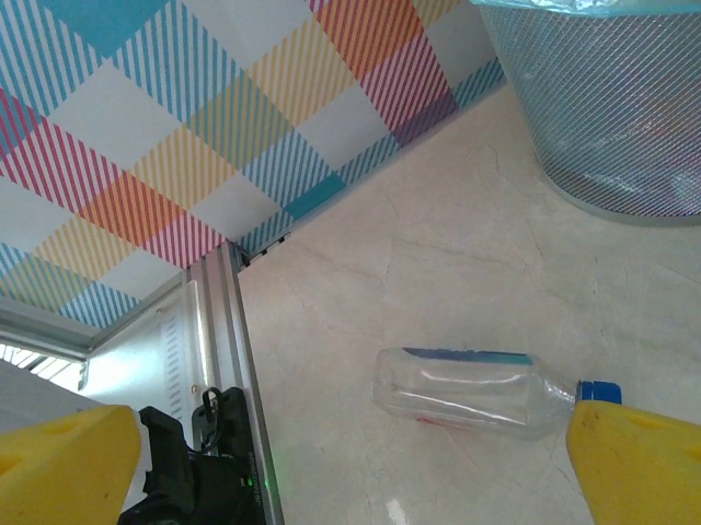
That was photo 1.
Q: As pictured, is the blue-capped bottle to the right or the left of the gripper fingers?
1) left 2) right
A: 2
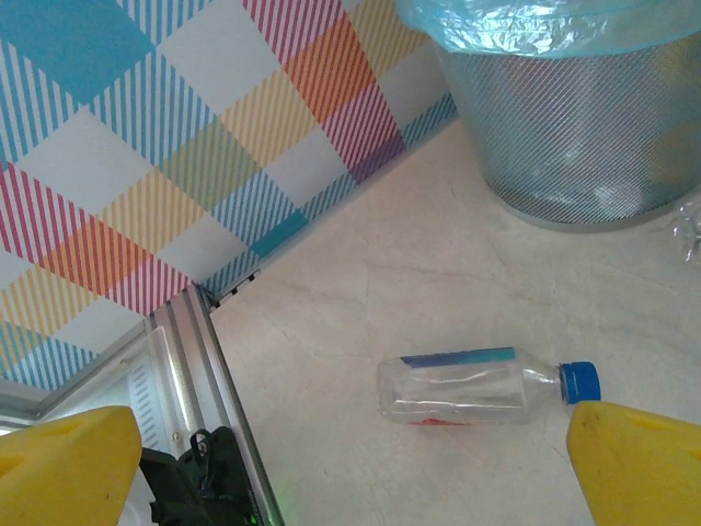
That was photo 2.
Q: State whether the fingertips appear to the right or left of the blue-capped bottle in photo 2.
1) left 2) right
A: 1
